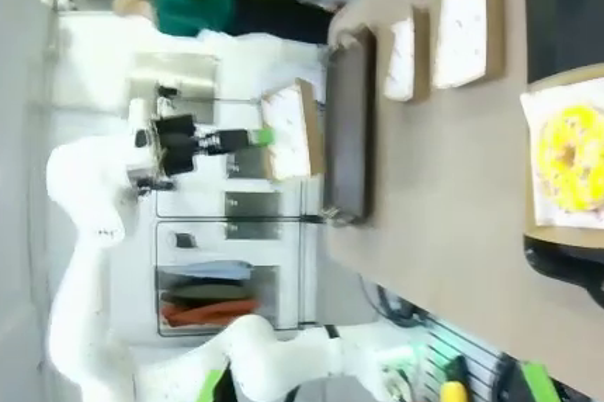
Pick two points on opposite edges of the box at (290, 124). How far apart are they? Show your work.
Real size ≈ 13.8 cm
Edge pixels: (287, 85), (296, 178)
Size in pixels = sqrt((296 - 287)^2 + (178 - 85)^2) = 93 px
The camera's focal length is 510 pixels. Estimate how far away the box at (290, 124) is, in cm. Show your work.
Distance = focal length * real size / size in pixels = 510 * 13.8 / 93 = 75.7 cm
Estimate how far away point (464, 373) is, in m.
0.91
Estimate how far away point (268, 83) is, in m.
4.26
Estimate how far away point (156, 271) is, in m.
4.05
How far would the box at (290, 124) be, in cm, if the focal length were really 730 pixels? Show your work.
Distance = focal length * real size / size in pixels = 730 * 13.8 / 93 = 108.3 cm
